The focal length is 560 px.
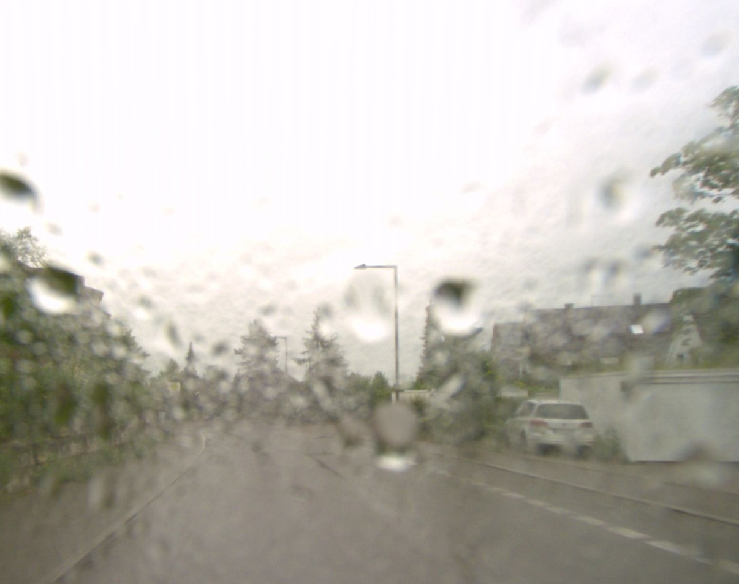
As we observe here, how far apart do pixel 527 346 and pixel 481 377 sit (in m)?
37.2

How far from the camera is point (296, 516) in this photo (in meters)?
8.08

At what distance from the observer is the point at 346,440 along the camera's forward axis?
26.3 metres

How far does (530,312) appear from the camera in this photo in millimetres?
56744

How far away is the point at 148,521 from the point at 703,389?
14217mm

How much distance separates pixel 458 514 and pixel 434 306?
60.9 m

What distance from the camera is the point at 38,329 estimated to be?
22.4m

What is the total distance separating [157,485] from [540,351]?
45.6 m

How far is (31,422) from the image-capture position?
11.8 metres

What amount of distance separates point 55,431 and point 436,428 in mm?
15351

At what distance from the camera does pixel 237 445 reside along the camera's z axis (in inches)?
991

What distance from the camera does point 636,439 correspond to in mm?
15715

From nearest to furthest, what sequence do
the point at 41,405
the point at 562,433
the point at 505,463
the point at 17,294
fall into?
the point at 41,405, the point at 505,463, the point at 562,433, the point at 17,294

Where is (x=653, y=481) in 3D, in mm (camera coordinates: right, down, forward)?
(5163, 3589, 11218)

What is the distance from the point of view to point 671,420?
1585 cm

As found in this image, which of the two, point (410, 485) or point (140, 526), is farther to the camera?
point (410, 485)

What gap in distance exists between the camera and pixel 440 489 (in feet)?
35.2

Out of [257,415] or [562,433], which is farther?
[257,415]

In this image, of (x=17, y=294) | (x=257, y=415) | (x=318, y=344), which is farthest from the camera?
(x=257, y=415)

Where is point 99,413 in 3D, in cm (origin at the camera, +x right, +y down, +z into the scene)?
(-760, 324, 1427)

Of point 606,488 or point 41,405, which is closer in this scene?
point 606,488

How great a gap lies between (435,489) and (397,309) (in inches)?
667

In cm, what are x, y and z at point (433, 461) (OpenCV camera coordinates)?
(174, 480, 1605)
